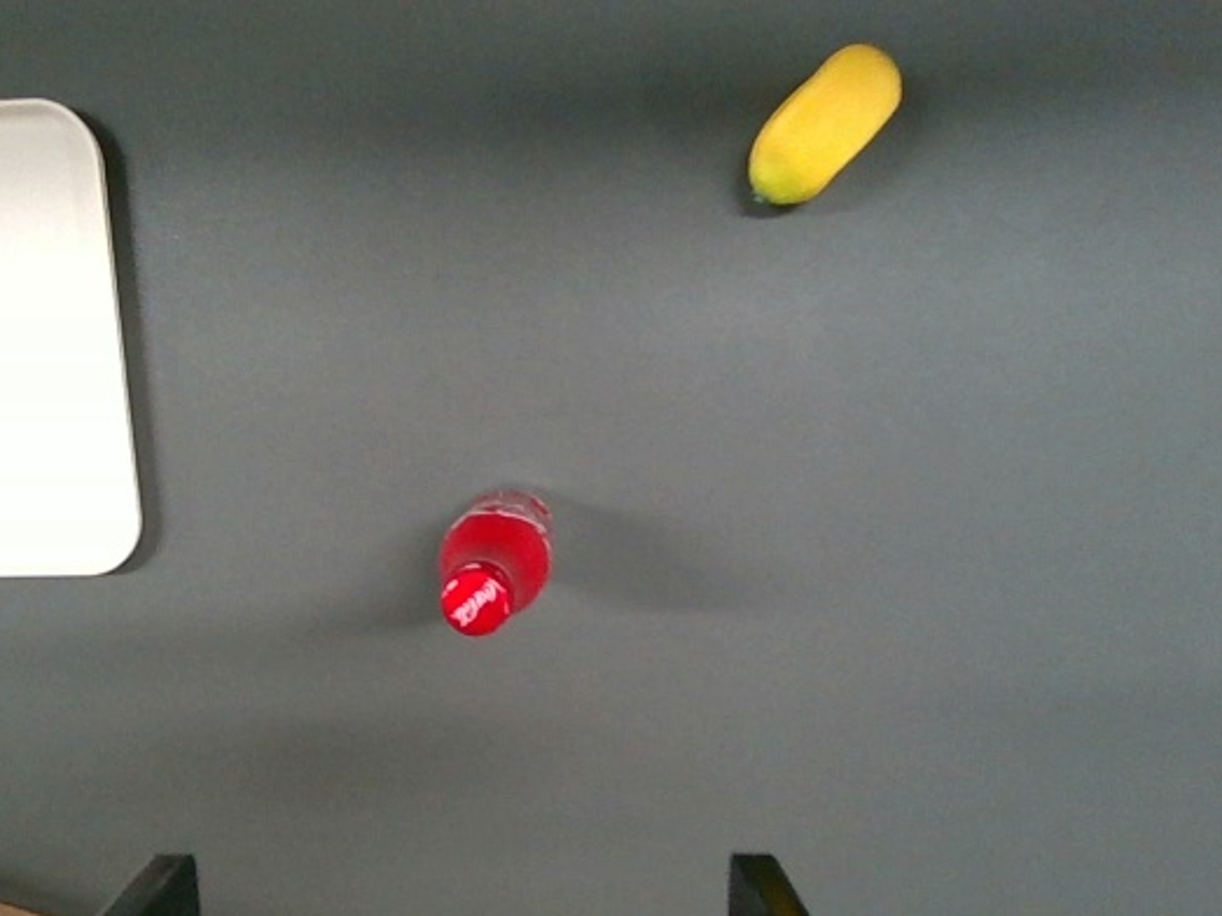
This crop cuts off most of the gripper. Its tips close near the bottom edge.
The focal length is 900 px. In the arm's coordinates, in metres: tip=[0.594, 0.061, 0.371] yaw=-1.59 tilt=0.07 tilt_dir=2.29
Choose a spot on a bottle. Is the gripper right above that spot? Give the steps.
Bottle: at (496, 547)
Going straight down, the gripper lands at: (518, 597)
Error right in the picture ≈ -0.009 m
Error up in the picture ≈ 0.019 m
Picture right, in the arm's axes = (cos(yaw), sin(yaw)) = (cos(-1.59), sin(-1.59)) = (-0.019, -1.000)
Picture up, in the arm's axes = (-sin(yaw), cos(yaw)) = (1.000, -0.019)
Move = error right × picture right + error up × picture up = -0.009 × (-0.019, -1.000) + 0.019 × (1.000, -0.019) = (0.019, 0.009) m
Goal = tip + move = (0.594, 0.061) + (0.019, 0.009) = (0.613, 0.070) m
Distance to move = √(0.019² + 0.009²) = 0.021 m
Lined up (within 0.02 m)? 0.021 ≥ 0.02, so no
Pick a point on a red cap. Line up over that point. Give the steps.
Red cap: at (477, 594)
Going straight down, the gripper lands at: (518, 597)
Error right in the picture ≈ -0.014 m
Error up in the picture ≈ 0.006 m
Picture right, in the arm's axes = (cos(yaw), sin(yaw)) = (cos(-1.59), sin(-1.59)) = (-0.019, -1.000)
Picture up, in the arm's axes = (-sin(yaw), cos(yaw)) = (1.000, -0.019)
Move = error right × picture right + error up × picture up = -0.014 × (-0.019, -1.000) + 0.006 × (1.000, -0.019) = (0.006, 0.014) m
Goal = tip + move = (0.594, 0.061) + (0.006, 0.014) = (0.600, 0.075) m
Distance to move = √(0.006² + 0.014²) = 0.015 m
Lined up already (within 0.02 m)? 0.015 < 0.02, so yes
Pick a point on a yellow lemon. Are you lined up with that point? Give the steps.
Yellow lemon: at (844, 103)
Going straight down, the gripper lands at: (518, 597)
Error right in the picture ≈ 0.155 m
Error up in the picture ≈ 0.218 m
Picture right, in the arm's axes = (cos(yaw), sin(yaw)) = (cos(-1.59), sin(-1.59)) = (-0.019, -1.000)
Picture up, in the arm's axes = (-sin(yaw), cos(yaw)) = (1.000, -0.019)
Move = error right × picture right + error up × picture up = 0.155 × (-0.019, -1.000) + 0.218 × (1.000, -0.019) = (0.215, -0.159) m
Goal = tip + move = (0.594, 0.061) + (0.215, -0.159) = (0.809, -0.098) m
Distance to move = √(0.215² + (-0.159)²) = 0.267 m
Lined up (within 0.02 m)? 0.267 ≥ 0.02, so no
